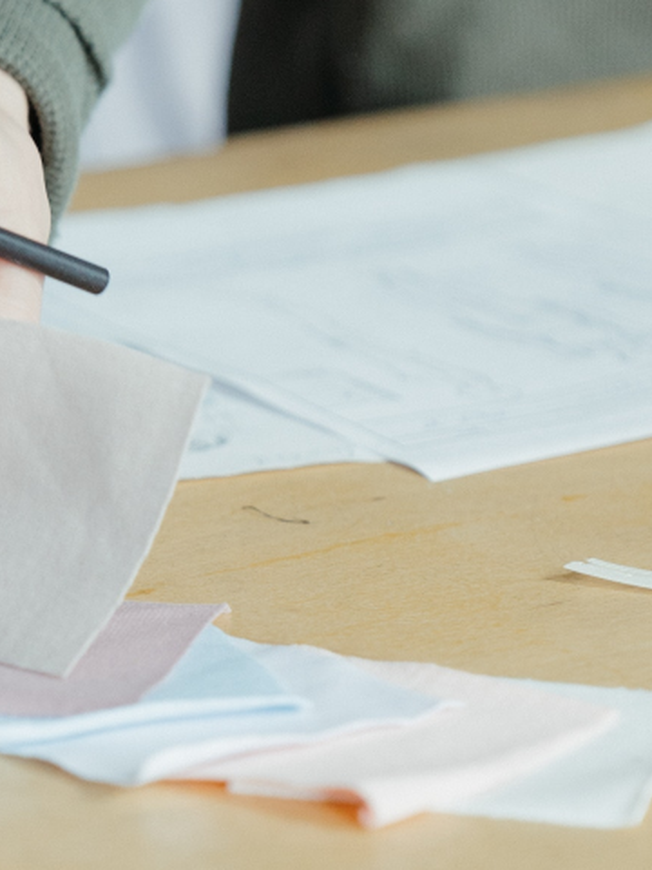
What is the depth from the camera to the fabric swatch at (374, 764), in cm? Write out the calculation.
Edges: (183, 778), (615, 714)
Real size across the line of sight ≈ 11.0 cm
Size in the image = √((615 − 183)² + (778 − 714)²) = 437 px
Focal length ≈ 3480 px
Depth = focal length × real size / size in the image = 3480 × 11.0 / 437 = 87.6 cm
